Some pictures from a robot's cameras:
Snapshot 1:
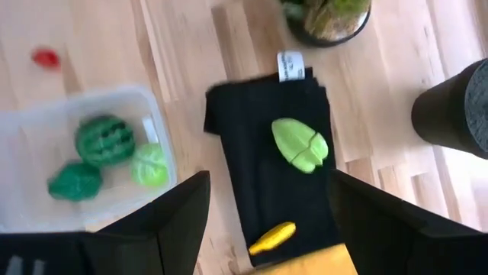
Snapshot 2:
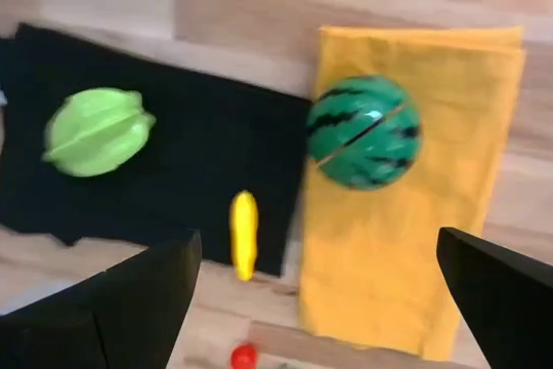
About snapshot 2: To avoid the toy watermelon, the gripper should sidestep left.
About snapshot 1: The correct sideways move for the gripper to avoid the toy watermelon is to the right.
